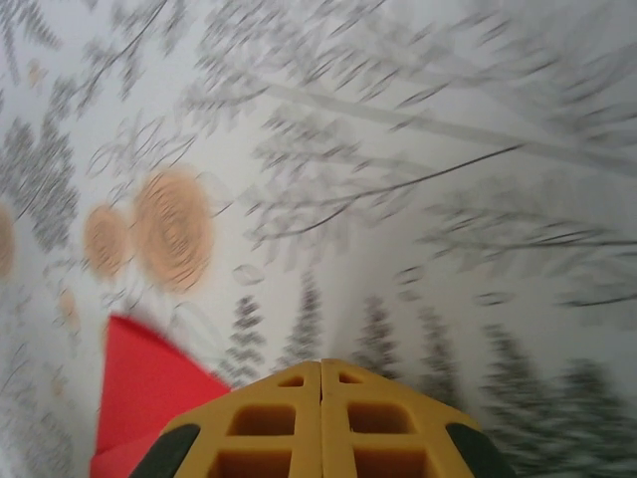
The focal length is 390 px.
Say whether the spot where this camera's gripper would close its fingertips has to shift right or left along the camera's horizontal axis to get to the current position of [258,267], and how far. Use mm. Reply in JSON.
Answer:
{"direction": "left", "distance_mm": 17}

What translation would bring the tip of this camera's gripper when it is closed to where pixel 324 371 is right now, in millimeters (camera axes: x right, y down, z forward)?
(1, -6, -10)

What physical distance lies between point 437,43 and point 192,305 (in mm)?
98

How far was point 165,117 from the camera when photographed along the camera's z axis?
0.410 ft

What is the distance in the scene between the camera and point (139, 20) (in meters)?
0.130

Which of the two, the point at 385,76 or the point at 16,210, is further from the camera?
the point at 16,210

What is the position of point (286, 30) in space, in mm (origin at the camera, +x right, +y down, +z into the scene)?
(-8, -52, 97)

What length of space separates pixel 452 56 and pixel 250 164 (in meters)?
0.056

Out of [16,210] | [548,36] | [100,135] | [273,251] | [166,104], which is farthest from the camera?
[16,210]

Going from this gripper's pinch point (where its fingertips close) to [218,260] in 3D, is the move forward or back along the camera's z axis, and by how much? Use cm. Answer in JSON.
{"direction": "forward", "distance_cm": 2.1}

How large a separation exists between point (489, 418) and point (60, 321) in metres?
0.178

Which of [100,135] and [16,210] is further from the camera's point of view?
[16,210]

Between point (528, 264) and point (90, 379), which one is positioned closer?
point (528, 264)

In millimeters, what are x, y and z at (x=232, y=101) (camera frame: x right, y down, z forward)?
(-24, -38, 108)

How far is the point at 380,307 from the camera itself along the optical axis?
0.286 feet

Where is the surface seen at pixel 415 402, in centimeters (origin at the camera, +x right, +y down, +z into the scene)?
(1.7, 3.0, 7.1)

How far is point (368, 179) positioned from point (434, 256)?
2.2 centimetres

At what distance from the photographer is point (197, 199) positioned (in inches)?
4.67

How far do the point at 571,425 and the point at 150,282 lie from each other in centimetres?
12.3

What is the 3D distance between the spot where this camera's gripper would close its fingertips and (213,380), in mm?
42

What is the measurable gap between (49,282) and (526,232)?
193mm

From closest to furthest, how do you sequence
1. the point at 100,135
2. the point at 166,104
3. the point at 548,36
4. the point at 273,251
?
the point at 548,36 < the point at 273,251 < the point at 166,104 < the point at 100,135

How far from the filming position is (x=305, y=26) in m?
0.094

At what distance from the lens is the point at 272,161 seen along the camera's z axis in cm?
10.2

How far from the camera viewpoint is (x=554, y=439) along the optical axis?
0.070 meters

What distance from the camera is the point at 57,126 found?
0.165 metres

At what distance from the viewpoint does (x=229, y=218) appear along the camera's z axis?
112 mm
